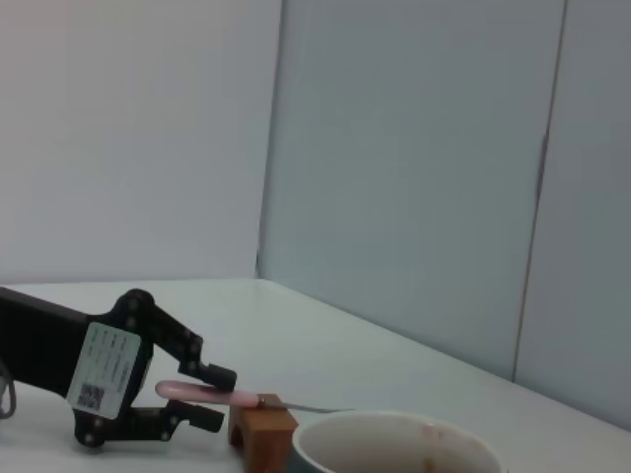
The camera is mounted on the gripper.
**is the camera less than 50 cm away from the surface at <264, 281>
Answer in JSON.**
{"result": false}

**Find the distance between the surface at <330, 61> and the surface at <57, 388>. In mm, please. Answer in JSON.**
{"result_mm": 539}

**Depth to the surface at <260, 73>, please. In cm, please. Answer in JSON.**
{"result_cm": 99.9}

